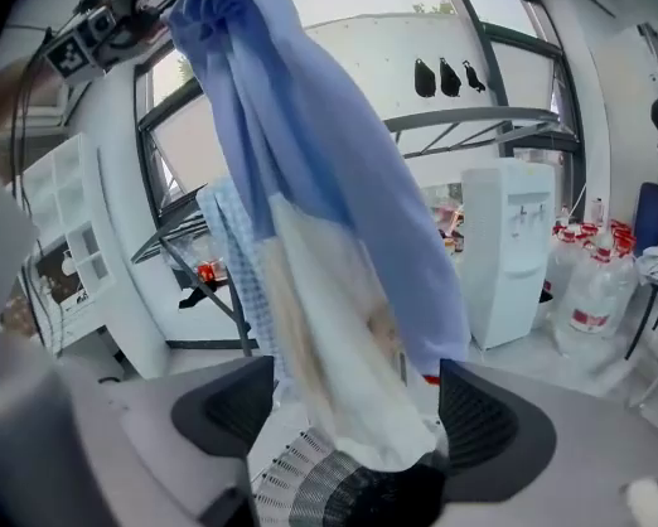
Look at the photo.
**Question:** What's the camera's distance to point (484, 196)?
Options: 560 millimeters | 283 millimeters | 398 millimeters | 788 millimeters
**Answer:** 560 millimeters

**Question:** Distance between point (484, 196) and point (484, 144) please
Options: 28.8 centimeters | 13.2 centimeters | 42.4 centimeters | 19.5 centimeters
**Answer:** 19.5 centimeters

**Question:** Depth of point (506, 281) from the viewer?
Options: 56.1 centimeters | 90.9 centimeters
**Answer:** 56.1 centimeters

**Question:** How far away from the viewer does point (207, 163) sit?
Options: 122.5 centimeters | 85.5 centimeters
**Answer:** 122.5 centimeters

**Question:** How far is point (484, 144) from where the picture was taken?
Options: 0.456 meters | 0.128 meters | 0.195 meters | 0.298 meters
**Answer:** 0.456 meters

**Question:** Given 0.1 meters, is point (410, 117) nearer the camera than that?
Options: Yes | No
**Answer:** No

